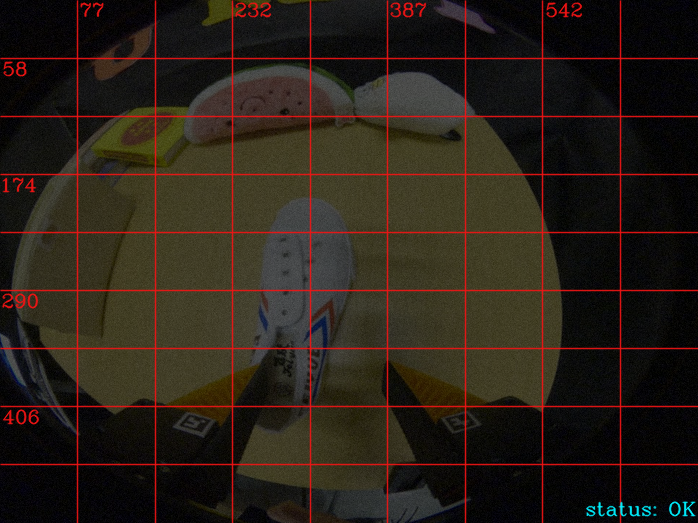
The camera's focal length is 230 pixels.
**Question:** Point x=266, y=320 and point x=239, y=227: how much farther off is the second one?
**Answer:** Roughly 88 mm farther from the camera.

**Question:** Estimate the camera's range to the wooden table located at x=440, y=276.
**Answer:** It's 235 mm away.

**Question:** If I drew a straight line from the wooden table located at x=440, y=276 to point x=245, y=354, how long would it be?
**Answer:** 220 mm or so.

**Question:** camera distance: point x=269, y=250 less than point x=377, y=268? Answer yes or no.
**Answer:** Yes

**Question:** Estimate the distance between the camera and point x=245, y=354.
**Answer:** The depth is 200 mm.

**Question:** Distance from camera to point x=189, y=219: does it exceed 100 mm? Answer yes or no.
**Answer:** Yes

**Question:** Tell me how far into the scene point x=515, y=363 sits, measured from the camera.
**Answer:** Approximately 190 mm.

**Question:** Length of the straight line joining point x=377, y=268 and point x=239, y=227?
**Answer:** About 172 mm.

